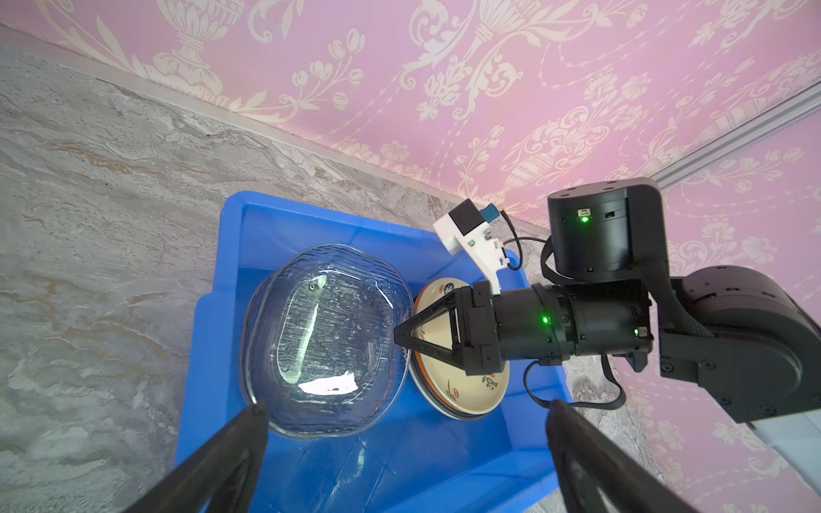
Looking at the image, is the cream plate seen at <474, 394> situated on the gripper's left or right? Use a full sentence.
With respect to the fingers, the cream plate seen at <474, 394> is located on the right.
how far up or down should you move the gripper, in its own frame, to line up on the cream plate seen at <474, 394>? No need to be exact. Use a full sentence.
The gripper's vertical error to the cream plate seen at <474, 394>, expressed in its own frame, is 201 millimeters down.
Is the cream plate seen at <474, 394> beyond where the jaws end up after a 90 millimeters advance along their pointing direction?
Yes.
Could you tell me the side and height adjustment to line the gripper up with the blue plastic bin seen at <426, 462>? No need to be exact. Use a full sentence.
To point right at the blue plastic bin seen at <426, 462>, I need to shift 19 millimeters right and 229 millimeters down.
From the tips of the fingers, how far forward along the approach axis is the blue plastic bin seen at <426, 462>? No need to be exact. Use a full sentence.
Along the gripper's pointing direction, the blue plastic bin seen at <426, 462> lies ahead of the fingertips by 112 millimeters.
